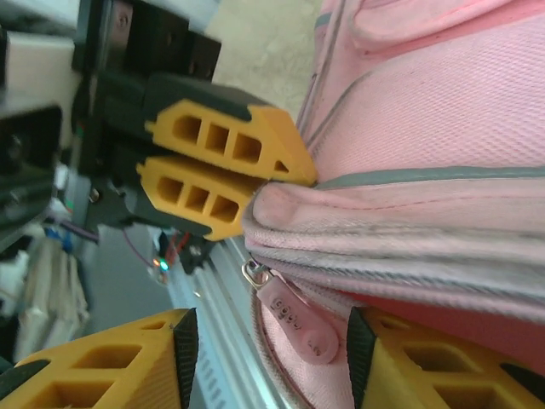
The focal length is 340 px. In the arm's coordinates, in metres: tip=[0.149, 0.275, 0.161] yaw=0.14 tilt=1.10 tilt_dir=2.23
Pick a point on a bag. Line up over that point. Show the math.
Bag: pixel (434, 176)
Going straight down, the gripper lands at: (334, 328)
Offset right in the image ~ 0.039 m
Offset up in the image ~ 0.046 m
Image right, in the arm's axes = (cos(yaw), sin(yaw)) = (cos(0.14), sin(0.14)) = (0.990, 0.140)
Image up, in the arm's axes = (-sin(yaw), cos(yaw)) = (-0.140, 0.990)
Move = offset right * image right + offset up * image up = 0.039 * (0.990, 0.140) + 0.046 * (-0.140, 0.990) = (0.032, 0.051) m
Target = tip + move = (0.149, 0.275) + (0.032, 0.051) = (0.181, 0.326) m
Distance to move = sqrt(0.032**2 + 0.051**2) = 0.060 m
Lined up to begin with (within 0.02 m)? 0.060 >= 0.02, so no
